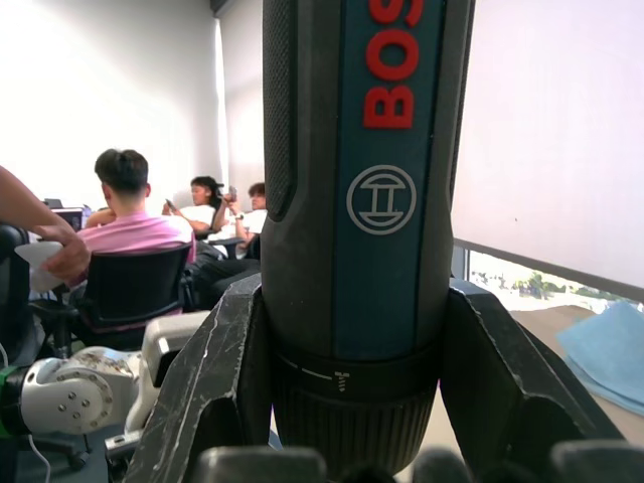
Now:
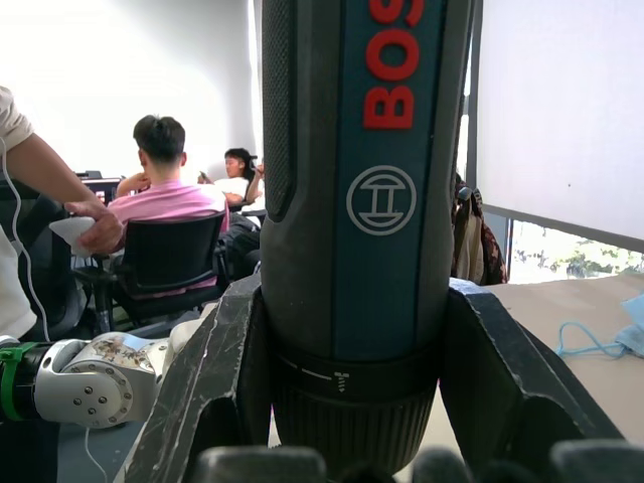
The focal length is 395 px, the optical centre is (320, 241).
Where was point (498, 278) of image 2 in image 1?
hidden
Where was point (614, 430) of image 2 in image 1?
on the gripper
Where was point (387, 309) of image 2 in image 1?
on the gripper
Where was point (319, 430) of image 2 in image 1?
on the gripper
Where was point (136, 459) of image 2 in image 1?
on the gripper
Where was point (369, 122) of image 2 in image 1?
on the gripper
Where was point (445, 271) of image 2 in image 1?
on the gripper
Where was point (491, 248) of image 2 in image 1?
hidden
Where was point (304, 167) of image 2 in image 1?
on the gripper
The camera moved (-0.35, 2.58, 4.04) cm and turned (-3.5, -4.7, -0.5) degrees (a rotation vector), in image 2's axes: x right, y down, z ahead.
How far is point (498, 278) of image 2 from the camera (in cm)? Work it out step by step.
Match in image 1: hidden, so can't triangulate
Depth by eye ≈ 106.0 cm
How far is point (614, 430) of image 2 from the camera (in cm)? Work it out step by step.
Match in image 1: it moves with the camera, so can't triangulate
Depth by eye ≈ 5.5 cm
